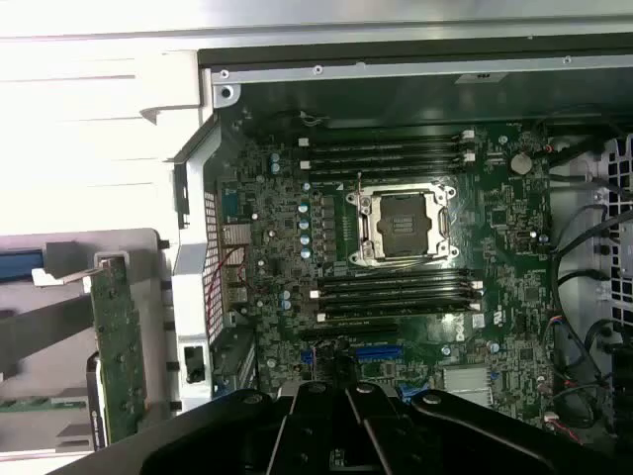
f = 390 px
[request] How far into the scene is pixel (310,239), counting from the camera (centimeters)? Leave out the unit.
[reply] 35.6
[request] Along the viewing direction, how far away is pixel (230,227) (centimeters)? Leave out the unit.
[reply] 32.7
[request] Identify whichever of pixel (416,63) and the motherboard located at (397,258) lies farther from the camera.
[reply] motherboard located at (397,258)
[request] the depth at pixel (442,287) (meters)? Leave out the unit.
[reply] 0.361
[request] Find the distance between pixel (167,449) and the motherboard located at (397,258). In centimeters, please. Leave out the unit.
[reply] 30.0
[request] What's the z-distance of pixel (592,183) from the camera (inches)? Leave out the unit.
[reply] 14.9
